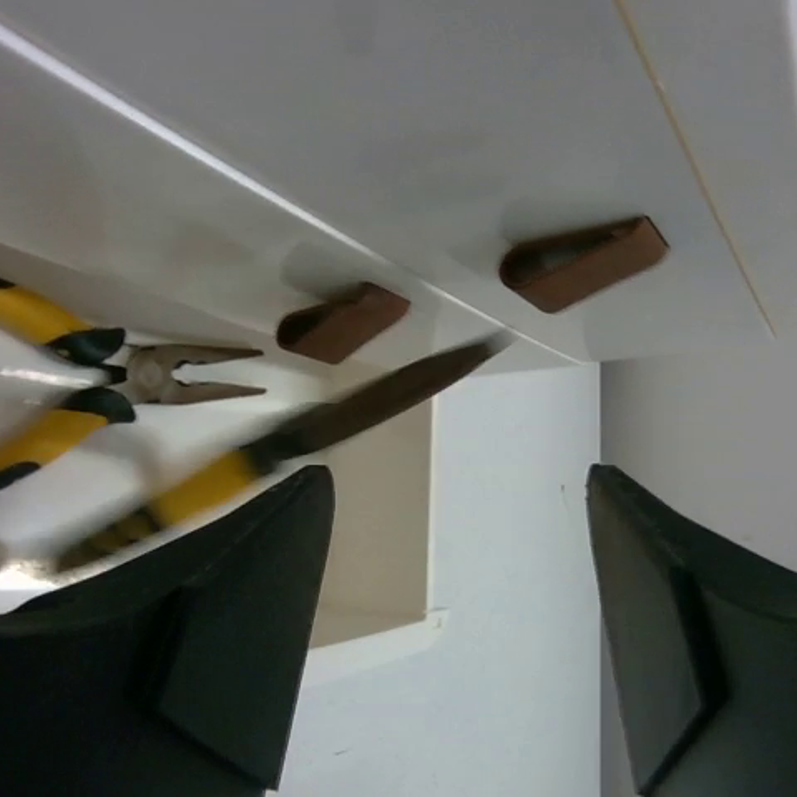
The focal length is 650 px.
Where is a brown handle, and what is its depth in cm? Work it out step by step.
Position in the image: (557, 269)
Endpoints: (574, 231), (594, 292)
Size in the image = √((594 − 574)² + (292 − 231)²) = 64 px
Real size ≈ 1.4 cm
Distance from the camera = focal length × real size ÷ size in the image = 650 × 1.4 ÷ 64 = 14.2 cm
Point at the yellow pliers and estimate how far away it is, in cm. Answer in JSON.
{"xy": [19, 311], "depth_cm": 20.6}
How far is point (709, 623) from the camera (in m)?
0.07
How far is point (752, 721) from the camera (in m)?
0.06
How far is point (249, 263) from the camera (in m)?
0.16
